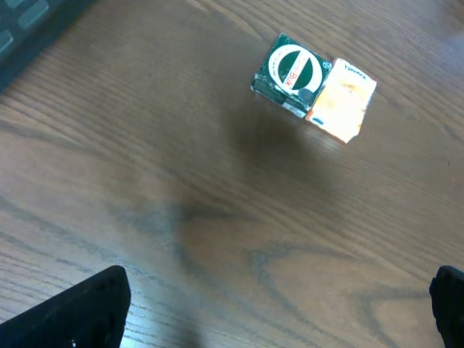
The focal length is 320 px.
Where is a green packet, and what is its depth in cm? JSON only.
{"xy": [293, 72], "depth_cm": 30.7}
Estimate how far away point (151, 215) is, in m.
0.262
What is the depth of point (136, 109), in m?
0.279
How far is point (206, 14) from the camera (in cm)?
32.4
